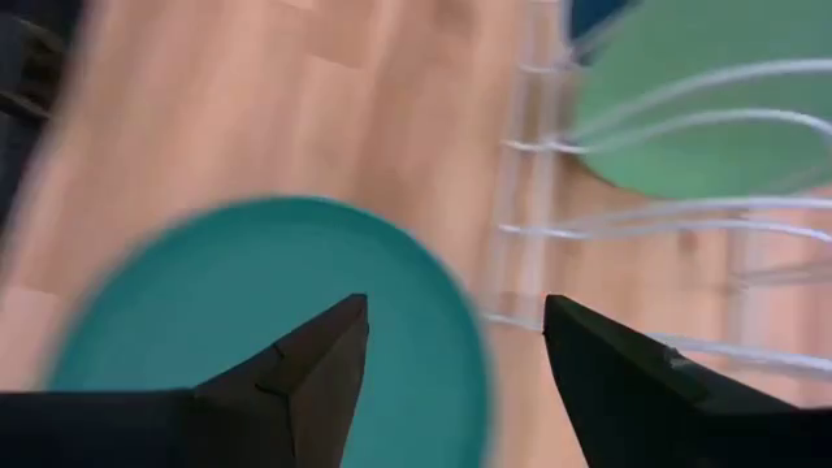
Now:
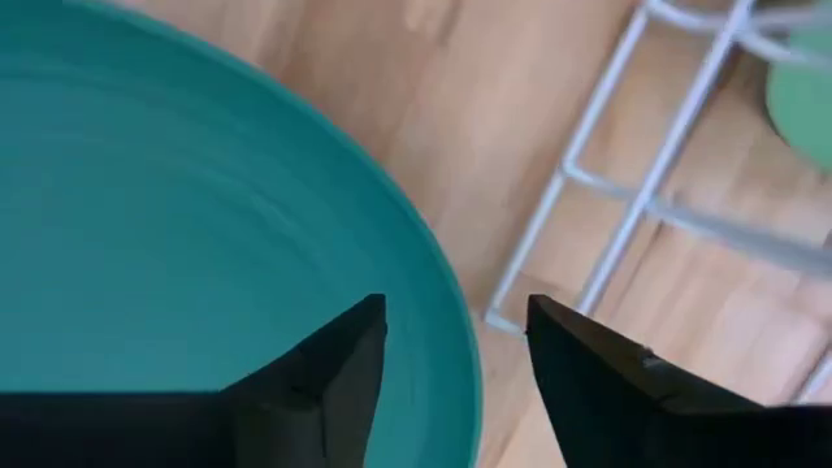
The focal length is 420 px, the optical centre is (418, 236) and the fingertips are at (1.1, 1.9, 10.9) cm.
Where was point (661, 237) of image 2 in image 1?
[570, 250]
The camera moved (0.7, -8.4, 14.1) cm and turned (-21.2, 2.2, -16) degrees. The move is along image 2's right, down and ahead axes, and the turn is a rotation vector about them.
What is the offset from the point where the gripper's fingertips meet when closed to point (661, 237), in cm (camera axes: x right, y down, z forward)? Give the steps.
Match in image 1: (570, 250)
Lens distortion: small
With the camera's turn undone = (570, 250) rotated by (21.2, -2.2, 16) degrees = (570, 134)
Shift in y = 134 - 237 = -103 px
Pixels from centre = 134 - 236 = -102 px
Depth = (focal length * move down - pixels from centre * move ahead) / shift = (420 * (-8.4) - (-102) * 14.1) / (-103) = (-3528 - (-1438.2)) / (-103) = -2089.8 / (-103) = 20.3 cm
Right of the camera = (x - centre x) * depth / focal length = (661 - 418) * 20.3 / 420 = 11.7 cm
Down from the camera = (y - centre y) * depth / focal length = (237 - 236) * 20.3 / 420 = 0.0 cm
Offset = (right, down, depth) - fingertips = (11.7, 0.0, 20.3) - (1.1, 1.9, 10.9) = (10.6, -1.9, 9.4) cm
Between the fingers? no
